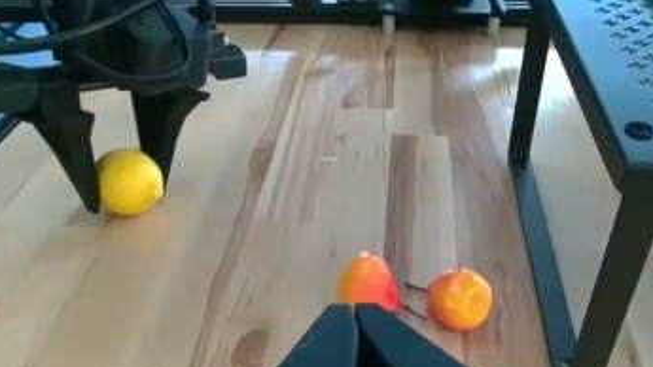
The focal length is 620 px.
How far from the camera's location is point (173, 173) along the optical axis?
45.1cm

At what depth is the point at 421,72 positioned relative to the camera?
0.573 m

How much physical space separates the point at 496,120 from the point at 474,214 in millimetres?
126

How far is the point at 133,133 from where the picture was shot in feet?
1.637

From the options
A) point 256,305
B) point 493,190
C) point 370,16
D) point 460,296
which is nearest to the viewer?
point 460,296

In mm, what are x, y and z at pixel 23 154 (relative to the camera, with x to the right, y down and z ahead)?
(-239, -23, 478)

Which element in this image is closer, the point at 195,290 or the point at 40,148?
the point at 195,290

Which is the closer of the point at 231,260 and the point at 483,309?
the point at 483,309

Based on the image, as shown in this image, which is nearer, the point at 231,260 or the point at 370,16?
the point at 231,260

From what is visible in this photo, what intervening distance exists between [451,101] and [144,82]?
0.891ft

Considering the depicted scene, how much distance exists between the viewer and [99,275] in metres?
0.363

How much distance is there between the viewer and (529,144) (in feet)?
1.449

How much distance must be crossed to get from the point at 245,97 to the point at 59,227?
20.7 cm

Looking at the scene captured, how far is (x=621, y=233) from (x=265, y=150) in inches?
11.51

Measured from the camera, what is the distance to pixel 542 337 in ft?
1.047

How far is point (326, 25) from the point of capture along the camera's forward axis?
668 millimetres

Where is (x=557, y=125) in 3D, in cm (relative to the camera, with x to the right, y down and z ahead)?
(18.0, -4.5, 49.1)

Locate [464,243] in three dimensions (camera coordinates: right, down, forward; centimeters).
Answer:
(8.5, 3.7, 38.0)

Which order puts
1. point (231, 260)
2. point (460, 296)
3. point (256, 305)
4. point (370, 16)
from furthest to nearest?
point (370, 16), point (231, 260), point (256, 305), point (460, 296)

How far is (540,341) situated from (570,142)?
0.203 meters

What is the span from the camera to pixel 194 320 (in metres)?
0.333

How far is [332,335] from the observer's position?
8.9 cm

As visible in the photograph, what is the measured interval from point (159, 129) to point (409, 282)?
192mm
